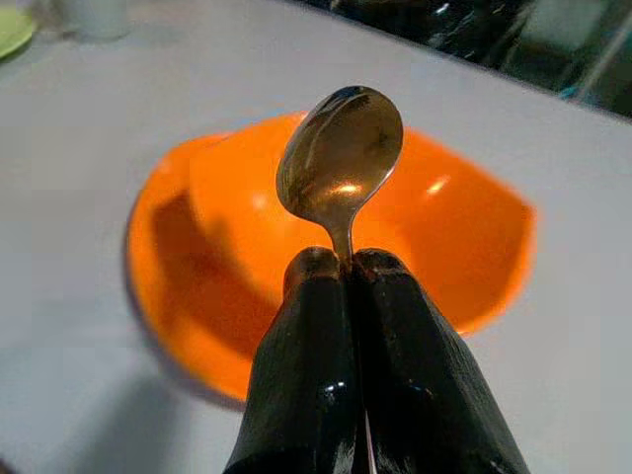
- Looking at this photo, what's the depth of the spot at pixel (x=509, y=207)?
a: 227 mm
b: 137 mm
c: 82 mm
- a: 227 mm
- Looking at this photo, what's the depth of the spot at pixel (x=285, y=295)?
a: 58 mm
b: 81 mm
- b: 81 mm
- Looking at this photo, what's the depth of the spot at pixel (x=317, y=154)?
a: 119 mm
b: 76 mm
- a: 119 mm
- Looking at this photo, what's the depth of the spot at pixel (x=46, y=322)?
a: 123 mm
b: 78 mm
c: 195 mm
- c: 195 mm
